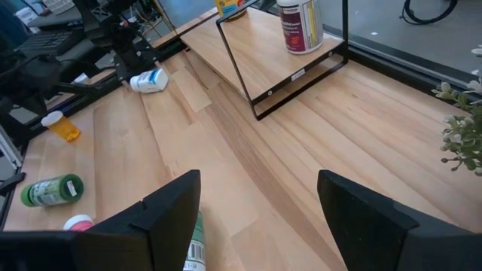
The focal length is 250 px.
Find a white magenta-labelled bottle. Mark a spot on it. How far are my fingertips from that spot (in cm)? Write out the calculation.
Where the fingertips would meet: pixel (262, 178), depth ≈ 10.9 cm
White magenta-labelled bottle: pixel (300, 11), depth ≈ 36.8 cm
Ahead = object depth - fingertip depth = 36.8 - 10.9 = 25.9 cm
Right of the fingertips ≈ 8.2 cm
Down from the fingertips ≈ -20.8 cm
Straight-line distance = sqrt(ahead^2 + right^2 + down^2) = sqrt(25.9^2 + 8.2^2 + (-20.8)^2) = 34.2 cm
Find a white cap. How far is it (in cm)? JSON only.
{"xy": [54, 117], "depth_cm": 57.2}
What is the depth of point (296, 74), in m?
0.404
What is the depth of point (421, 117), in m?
0.326
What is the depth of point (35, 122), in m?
0.684
